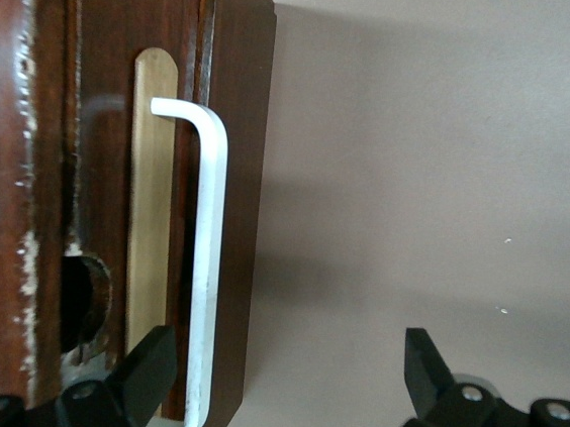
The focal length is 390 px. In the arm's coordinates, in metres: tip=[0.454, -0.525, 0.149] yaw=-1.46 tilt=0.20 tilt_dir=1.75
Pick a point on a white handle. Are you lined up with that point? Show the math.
White handle: at (213, 163)
Going straight down, the gripper lands at: (341, 256)
Offset right in the image ~ -0.032 m
Offset up in the image ~ 0.078 m
Image right, in the arm's axes = (cos(yaw), sin(yaw)) = (cos(-1.46), sin(-1.46)) = (0.111, -0.994)
Image up, in the arm's axes = (-sin(yaw), cos(yaw)) = (0.994, 0.111)
Move = offset right * image right + offset up * image up = -0.032 * (0.111, -0.994) + 0.078 * (0.994, 0.111) = (0.074, 0.040) m
New position = tip + move = (0.454, -0.525) + (0.074, 0.040) = (0.528, -0.485) m
Length of the move = sqrt(0.074**2 + 0.040**2) = 0.084 m
Lined up (within 0.02 m)? 0.084 >= 0.02, so no
